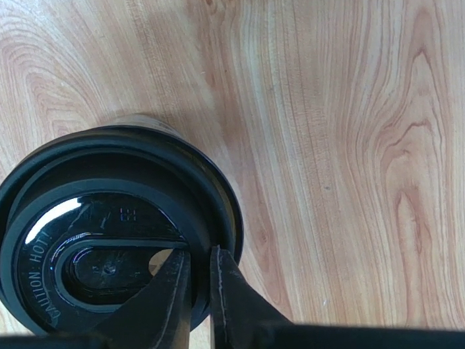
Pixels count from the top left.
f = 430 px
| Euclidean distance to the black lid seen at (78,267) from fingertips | 41 mm |
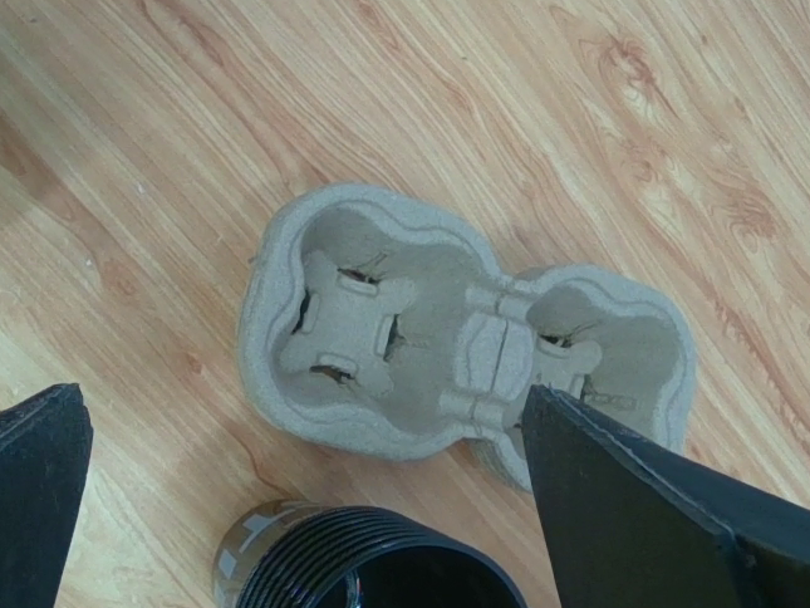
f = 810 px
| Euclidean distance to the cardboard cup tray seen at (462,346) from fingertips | 202 mm |
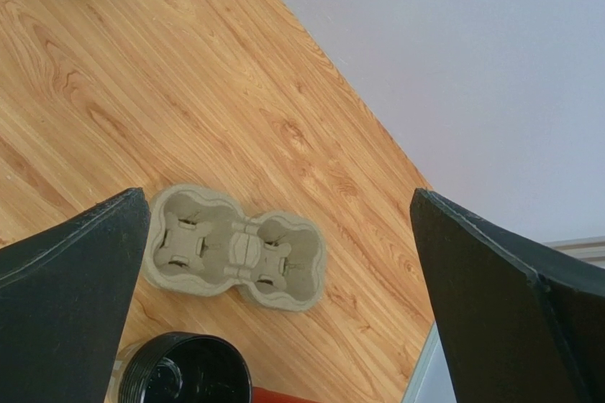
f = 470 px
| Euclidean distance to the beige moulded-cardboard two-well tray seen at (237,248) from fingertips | 348 mm |
